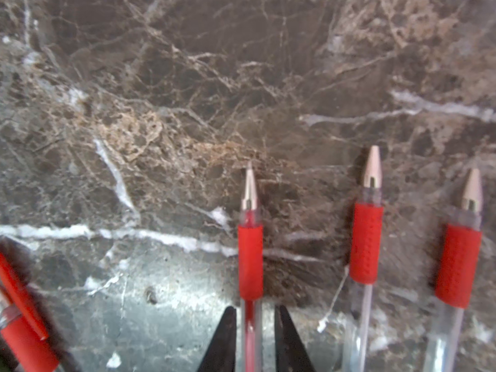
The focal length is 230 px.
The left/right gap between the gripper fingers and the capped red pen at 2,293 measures 12cm to the left.
